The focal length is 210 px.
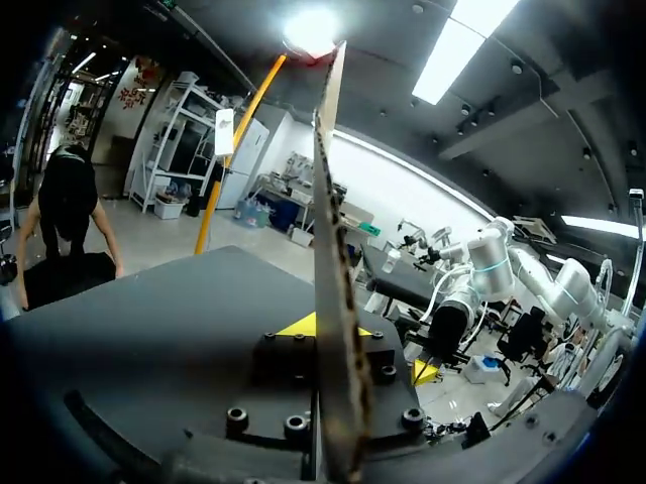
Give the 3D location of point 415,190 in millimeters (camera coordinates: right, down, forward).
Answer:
(2049, -1052, 4438)

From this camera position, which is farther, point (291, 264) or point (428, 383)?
point (291, 264)

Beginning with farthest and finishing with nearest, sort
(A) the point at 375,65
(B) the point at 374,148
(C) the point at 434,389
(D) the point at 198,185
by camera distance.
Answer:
(B) the point at 374,148
(D) the point at 198,185
(A) the point at 375,65
(C) the point at 434,389

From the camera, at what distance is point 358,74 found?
2725mm

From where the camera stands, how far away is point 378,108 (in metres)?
3.65

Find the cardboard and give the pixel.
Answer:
[331, 252]

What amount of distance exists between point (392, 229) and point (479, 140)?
2703 mm

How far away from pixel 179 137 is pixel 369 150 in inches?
152.47

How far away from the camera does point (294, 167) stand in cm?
481.7

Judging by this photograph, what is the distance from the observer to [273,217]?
4461 millimetres

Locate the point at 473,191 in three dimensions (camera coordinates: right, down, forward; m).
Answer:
(3.586, -1.094, 4.133)

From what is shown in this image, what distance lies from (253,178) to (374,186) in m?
2.69

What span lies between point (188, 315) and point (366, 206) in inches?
177.71

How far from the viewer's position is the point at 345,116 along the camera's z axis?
429.9 cm

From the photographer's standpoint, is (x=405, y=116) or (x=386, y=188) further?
(x=386, y=188)

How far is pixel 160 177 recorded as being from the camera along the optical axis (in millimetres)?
2127

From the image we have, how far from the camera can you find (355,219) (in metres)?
4.58

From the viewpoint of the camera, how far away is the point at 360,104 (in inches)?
147.45
